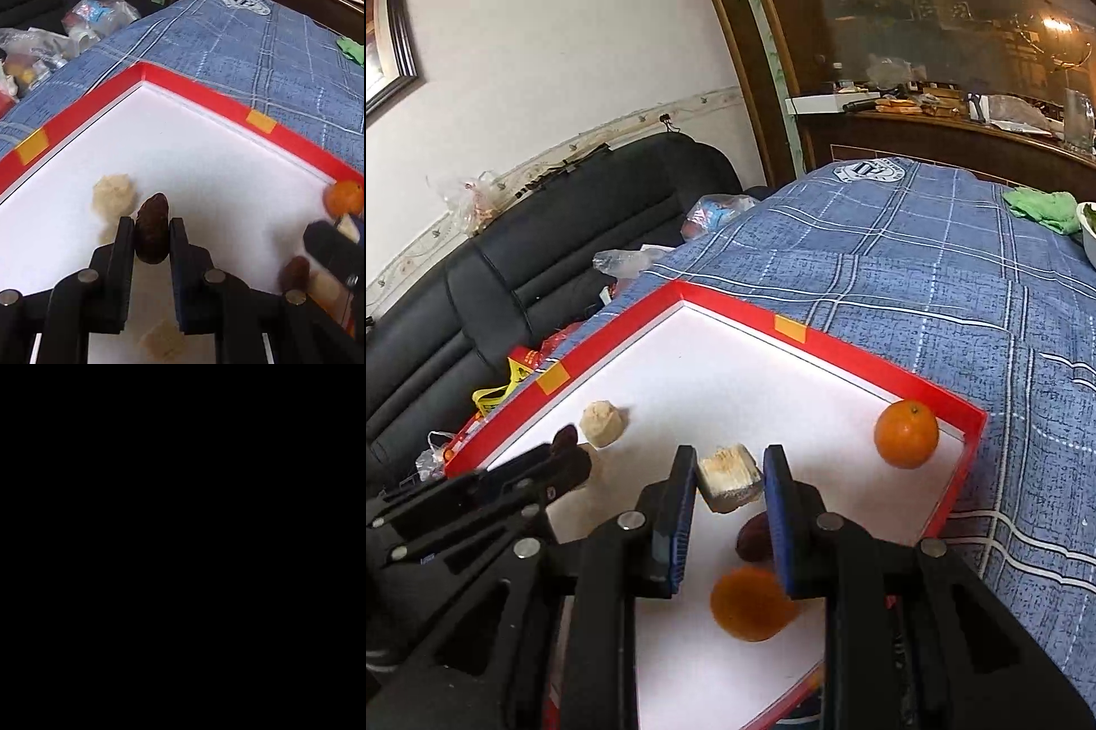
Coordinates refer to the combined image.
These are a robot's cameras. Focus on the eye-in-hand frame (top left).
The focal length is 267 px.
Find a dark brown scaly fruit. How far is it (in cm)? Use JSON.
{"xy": [152, 231], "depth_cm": 11.1}
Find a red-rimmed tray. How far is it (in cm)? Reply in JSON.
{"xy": [85, 123], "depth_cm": 20.9}
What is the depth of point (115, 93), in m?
0.227
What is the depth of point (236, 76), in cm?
28.8
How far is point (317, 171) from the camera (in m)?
0.198
